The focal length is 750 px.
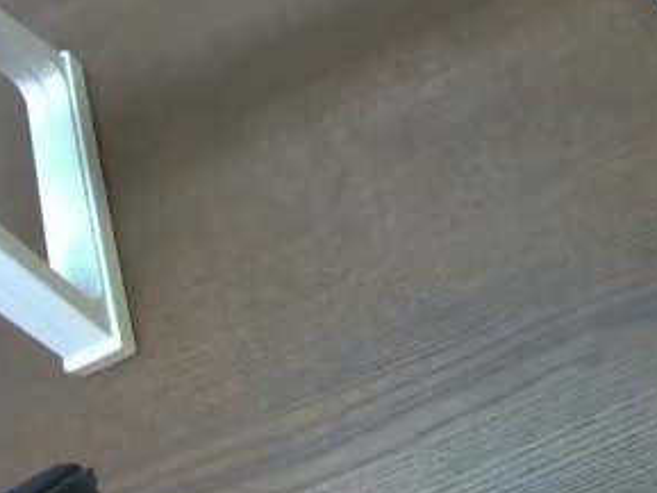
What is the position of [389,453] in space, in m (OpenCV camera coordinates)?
(0.023, 0.074, 0.264)

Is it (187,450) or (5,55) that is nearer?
(187,450)

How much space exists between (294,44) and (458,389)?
18.7cm

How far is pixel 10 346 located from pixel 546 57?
26.1cm

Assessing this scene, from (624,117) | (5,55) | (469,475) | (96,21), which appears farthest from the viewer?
(96,21)

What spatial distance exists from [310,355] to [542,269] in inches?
3.73

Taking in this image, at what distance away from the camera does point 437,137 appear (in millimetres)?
312

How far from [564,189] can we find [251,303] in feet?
0.439

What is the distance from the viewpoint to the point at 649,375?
0.243 m

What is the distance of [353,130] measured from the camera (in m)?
0.328

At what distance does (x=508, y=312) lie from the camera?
0.270 meters

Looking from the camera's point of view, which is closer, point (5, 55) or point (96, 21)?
point (5, 55)

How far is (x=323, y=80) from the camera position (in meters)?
0.346

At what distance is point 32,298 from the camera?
28.4cm

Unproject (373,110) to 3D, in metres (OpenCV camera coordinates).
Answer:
(0.021, -0.060, 0.329)

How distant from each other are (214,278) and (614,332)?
0.163m

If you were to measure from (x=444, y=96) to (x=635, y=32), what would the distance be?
0.086m

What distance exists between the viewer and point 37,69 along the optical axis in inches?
14.61

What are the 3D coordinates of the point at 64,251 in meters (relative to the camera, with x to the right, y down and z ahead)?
(-0.108, 0.002, 0.331)

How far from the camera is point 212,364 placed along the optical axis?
0.304 m

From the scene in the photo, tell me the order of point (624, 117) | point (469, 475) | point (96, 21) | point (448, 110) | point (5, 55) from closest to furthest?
point (469, 475)
point (624, 117)
point (448, 110)
point (5, 55)
point (96, 21)

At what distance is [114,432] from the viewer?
12.08 inches

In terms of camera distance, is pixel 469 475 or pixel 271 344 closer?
pixel 469 475
